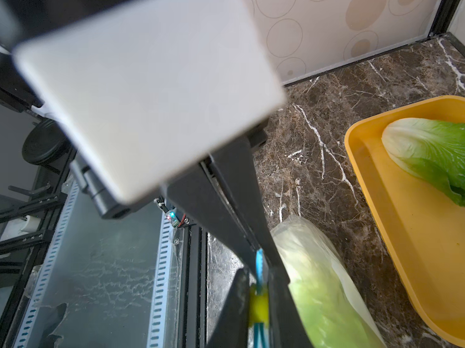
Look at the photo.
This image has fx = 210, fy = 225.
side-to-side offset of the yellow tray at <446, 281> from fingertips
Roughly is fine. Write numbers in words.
right: thirty centimetres

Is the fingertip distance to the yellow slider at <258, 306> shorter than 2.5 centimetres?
yep

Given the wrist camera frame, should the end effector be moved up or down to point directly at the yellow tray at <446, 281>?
down

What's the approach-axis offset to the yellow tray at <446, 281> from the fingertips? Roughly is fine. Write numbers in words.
sixteen centimetres

